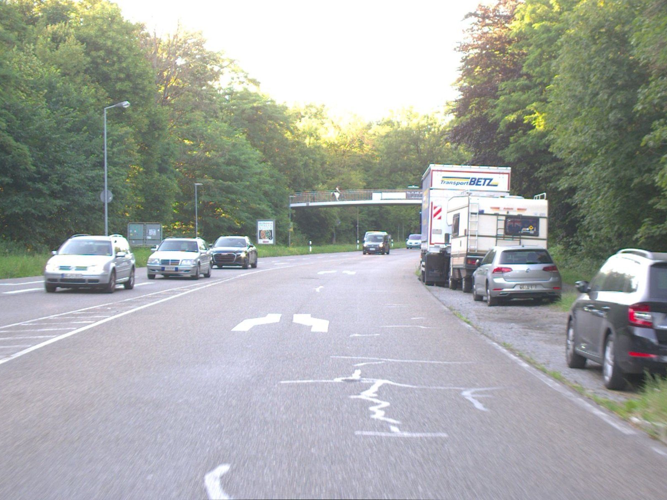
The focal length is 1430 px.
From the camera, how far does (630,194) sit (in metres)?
44.5

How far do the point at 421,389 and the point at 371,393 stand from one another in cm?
66

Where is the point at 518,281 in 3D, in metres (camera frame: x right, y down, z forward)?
(4.34, 0.74, 33.53)

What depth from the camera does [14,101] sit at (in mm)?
67328

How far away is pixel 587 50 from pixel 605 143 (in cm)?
275

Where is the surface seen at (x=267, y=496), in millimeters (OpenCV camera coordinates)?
(-388, 1454, 8459)

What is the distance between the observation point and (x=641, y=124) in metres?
43.1

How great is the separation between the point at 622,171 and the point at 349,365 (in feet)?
84.8

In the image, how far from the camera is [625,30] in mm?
40543

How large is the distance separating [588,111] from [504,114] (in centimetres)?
1243

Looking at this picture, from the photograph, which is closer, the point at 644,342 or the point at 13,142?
the point at 644,342

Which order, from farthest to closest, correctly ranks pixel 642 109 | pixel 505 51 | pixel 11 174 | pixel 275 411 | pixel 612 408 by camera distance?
pixel 11 174 > pixel 505 51 > pixel 642 109 > pixel 612 408 > pixel 275 411

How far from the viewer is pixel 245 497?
8354 millimetres

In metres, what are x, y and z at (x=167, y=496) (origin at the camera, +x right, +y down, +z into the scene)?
(-0.97, 1.44, 8.39)

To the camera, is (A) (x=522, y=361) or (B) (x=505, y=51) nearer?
(A) (x=522, y=361)

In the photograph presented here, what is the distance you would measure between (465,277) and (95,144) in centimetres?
4108

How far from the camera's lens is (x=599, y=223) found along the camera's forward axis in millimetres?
49908

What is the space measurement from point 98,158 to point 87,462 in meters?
62.9

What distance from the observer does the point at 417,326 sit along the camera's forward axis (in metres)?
24.3

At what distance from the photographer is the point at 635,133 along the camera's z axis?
136 ft

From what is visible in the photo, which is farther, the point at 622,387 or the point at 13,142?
the point at 13,142

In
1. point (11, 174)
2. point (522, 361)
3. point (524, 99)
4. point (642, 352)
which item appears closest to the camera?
point (642, 352)

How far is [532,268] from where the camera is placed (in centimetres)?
3356
